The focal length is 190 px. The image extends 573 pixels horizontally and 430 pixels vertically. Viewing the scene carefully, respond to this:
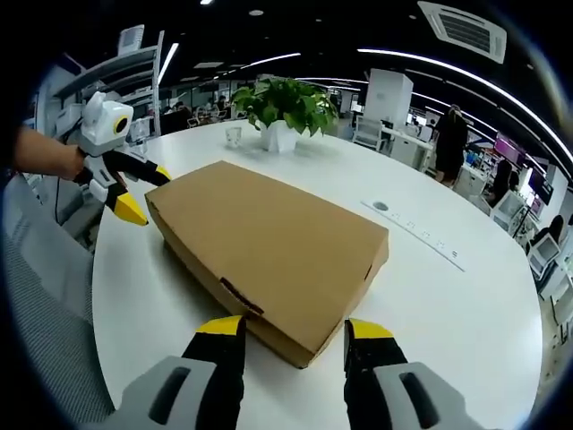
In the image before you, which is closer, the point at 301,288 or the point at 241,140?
the point at 301,288

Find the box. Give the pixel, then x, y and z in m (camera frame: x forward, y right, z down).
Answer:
(269, 242), at (0.147, -0.020, 0.009)

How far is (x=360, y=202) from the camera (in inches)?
16.56

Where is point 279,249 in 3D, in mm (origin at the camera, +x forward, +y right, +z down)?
(142, -11, 15)

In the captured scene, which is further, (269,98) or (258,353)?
(269,98)

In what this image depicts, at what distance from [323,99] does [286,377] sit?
28.67 inches

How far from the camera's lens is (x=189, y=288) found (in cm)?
21.2

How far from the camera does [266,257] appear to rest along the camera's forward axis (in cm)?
13.5

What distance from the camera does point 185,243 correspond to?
0.139 m

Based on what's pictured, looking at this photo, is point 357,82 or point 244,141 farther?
point 357,82

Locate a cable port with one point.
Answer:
(380, 206)

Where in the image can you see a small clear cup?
(233, 134)

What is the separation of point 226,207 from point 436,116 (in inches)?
279.91

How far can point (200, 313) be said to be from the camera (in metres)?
0.187

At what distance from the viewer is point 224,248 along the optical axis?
0.452 feet

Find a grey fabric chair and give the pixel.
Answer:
(45, 296)

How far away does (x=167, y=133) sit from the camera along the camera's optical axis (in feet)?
6.345

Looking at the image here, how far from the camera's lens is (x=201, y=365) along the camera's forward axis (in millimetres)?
54

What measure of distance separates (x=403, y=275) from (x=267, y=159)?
53.4 cm

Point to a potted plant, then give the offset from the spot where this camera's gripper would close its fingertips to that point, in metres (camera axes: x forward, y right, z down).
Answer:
(282, 107), offset (0.398, -0.049, -0.456)

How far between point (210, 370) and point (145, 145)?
3.868 feet

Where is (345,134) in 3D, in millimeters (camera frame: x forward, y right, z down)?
(4032, 1229, -2300)
